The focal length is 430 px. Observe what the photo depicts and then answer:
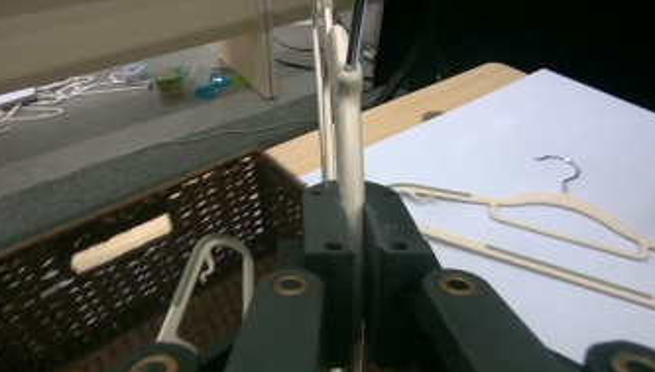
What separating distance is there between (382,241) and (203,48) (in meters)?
2.47

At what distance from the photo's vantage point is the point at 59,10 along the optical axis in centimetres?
131.0

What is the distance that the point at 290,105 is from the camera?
1.92 metres

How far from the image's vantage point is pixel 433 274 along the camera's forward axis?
0.246ft

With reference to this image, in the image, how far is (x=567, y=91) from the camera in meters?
0.70

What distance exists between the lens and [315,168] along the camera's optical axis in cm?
56.9

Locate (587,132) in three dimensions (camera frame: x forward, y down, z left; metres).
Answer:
(0.611, -0.075, -0.366)

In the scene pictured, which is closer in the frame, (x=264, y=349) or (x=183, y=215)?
(x=264, y=349)

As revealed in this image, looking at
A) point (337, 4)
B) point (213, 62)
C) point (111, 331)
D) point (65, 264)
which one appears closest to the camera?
point (65, 264)

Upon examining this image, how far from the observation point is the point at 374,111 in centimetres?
68.4

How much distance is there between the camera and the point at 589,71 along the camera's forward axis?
1172 millimetres

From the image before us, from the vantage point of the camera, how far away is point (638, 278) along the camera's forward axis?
0.42 m

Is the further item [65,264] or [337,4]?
[337,4]

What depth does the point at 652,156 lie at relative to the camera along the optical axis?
0.57 m

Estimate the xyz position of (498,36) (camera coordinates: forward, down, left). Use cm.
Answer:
(137.7, -47.7, -54.5)

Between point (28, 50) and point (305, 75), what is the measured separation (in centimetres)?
118.0

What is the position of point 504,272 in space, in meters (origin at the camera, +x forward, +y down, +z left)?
(0.424, 0.085, -0.173)

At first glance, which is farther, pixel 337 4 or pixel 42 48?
pixel 337 4

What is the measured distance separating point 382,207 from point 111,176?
1.65 metres

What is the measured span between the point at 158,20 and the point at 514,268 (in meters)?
1.49

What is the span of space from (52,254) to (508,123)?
0.58m

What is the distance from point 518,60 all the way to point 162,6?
1.20 metres

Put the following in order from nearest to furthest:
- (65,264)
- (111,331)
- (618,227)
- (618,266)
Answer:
(65,264)
(111,331)
(618,266)
(618,227)
